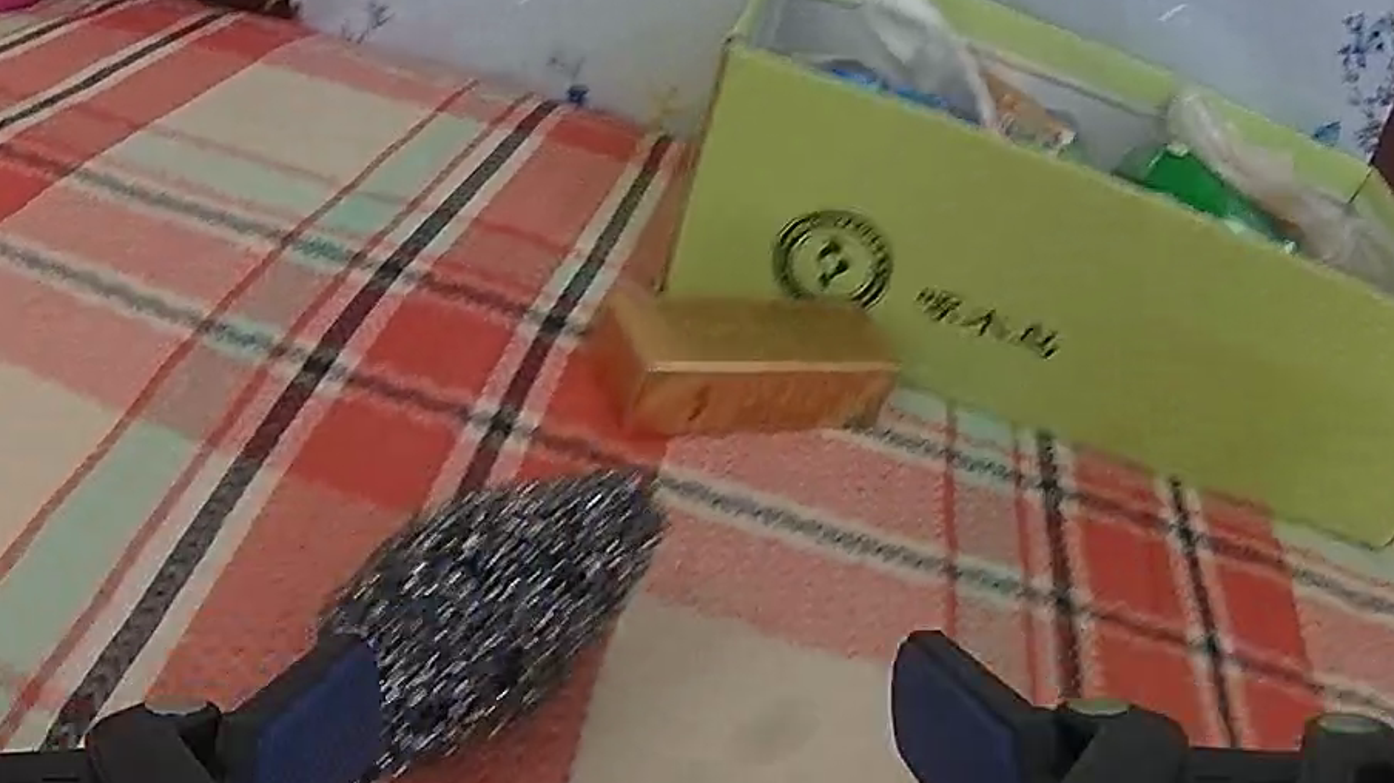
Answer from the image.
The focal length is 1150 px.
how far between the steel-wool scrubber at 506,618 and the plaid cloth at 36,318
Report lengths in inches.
about 6.6 inches
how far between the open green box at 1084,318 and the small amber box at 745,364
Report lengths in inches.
about 4.4 inches
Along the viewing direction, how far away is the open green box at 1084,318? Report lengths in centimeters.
about 32.8 centimeters
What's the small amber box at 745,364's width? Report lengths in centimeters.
about 3.8 centimeters
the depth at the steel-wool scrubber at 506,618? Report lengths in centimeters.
about 20.2 centimeters
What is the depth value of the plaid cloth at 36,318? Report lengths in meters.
about 0.279 meters
